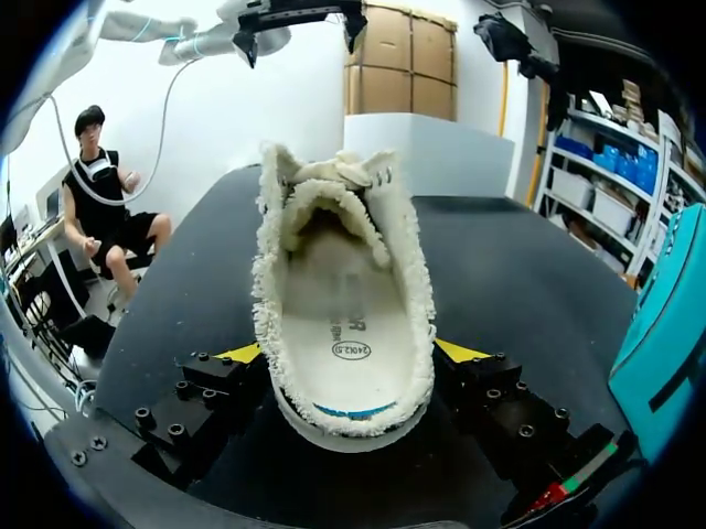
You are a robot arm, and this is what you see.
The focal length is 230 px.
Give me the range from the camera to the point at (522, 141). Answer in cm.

145.1

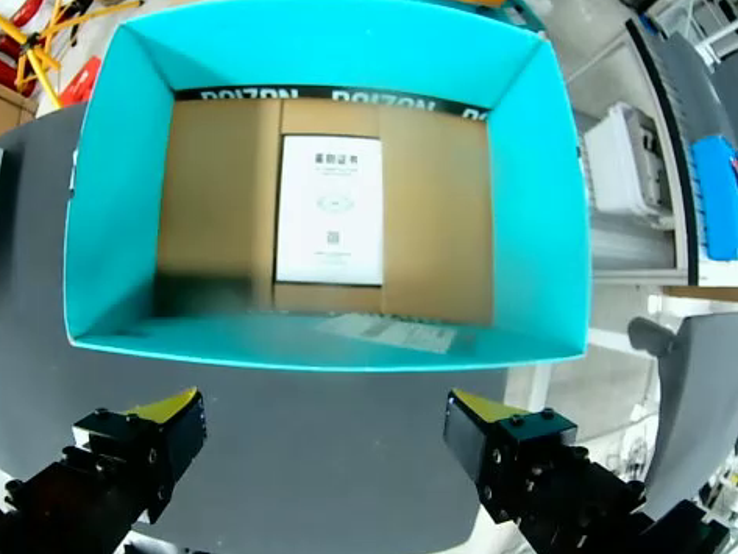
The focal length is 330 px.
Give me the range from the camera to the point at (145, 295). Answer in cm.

29.0

